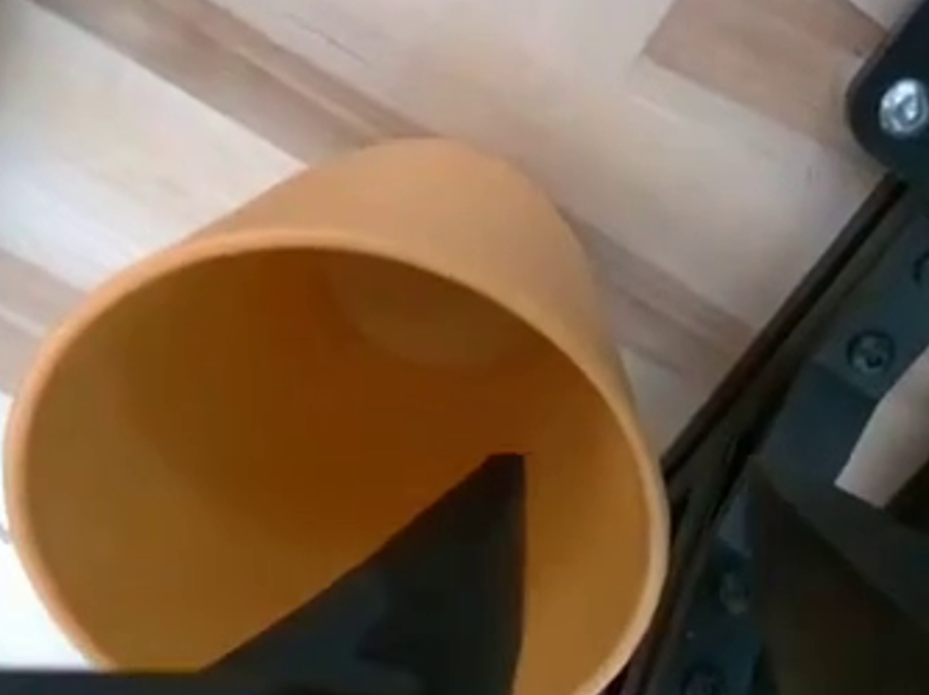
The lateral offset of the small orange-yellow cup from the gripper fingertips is 2 inches left.
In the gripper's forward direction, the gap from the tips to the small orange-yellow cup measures 3 inches.
